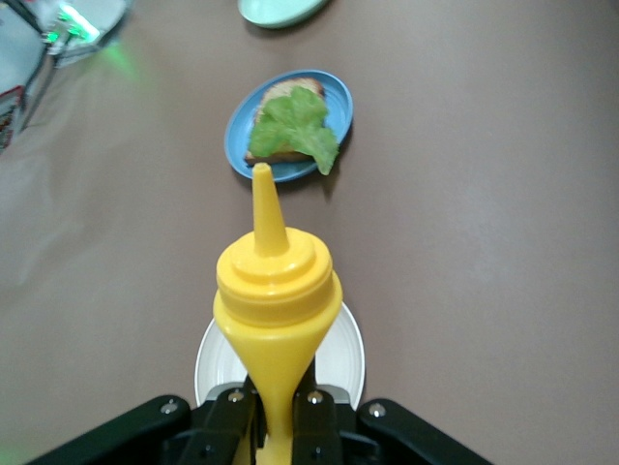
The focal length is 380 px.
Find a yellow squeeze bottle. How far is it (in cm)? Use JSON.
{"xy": [278, 297], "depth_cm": 10.9}
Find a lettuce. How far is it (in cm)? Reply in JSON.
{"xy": [288, 126], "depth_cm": 51.7}
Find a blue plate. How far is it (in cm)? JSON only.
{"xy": [338, 97], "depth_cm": 53.7}
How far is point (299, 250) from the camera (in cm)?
11.8
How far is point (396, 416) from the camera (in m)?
0.11
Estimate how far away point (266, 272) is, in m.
0.11
